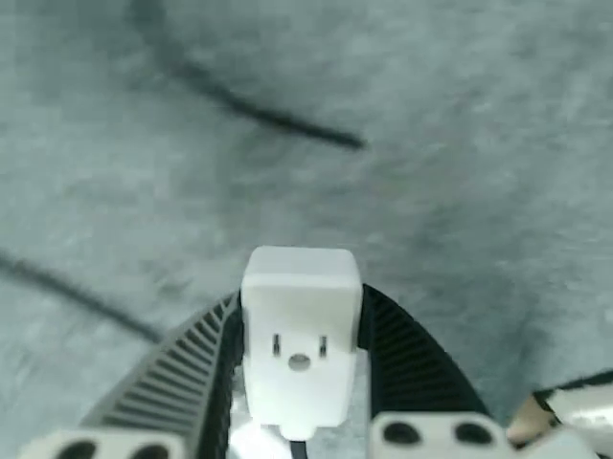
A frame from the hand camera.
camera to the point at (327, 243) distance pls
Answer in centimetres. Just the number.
19
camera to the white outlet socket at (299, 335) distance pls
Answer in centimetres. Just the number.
11
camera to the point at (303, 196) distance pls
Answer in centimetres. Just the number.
17
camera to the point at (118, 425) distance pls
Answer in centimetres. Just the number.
8
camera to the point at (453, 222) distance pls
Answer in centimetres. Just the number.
18
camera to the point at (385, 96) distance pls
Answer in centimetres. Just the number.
16
